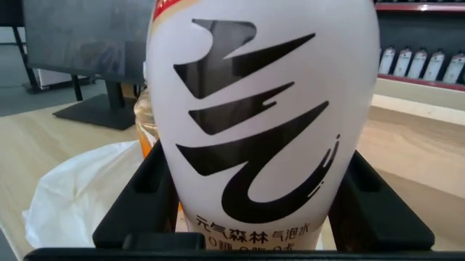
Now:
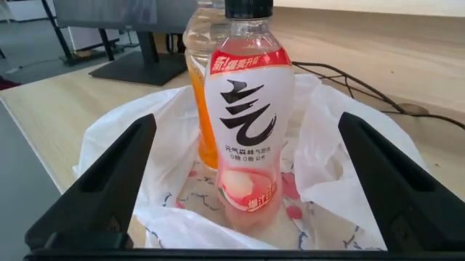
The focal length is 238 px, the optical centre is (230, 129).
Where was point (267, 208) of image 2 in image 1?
hidden
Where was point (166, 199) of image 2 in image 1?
hidden
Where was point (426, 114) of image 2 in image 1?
hidden
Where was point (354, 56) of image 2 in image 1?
hidden
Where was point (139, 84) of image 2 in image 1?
[102, 127]
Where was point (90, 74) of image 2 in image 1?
[54, 114]
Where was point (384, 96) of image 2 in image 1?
hidden
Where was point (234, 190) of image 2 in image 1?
hidden
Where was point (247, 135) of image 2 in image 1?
moved
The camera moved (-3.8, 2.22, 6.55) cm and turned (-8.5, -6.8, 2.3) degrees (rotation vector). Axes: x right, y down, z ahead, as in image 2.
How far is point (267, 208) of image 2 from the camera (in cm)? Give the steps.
In image 1: hidden, so can't triangulate
Depth by eye ≈ 21.1 cm
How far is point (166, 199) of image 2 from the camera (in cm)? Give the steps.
In image 1: hidden, so can't triangulate
Depth by eye ≈ 22.8 cm
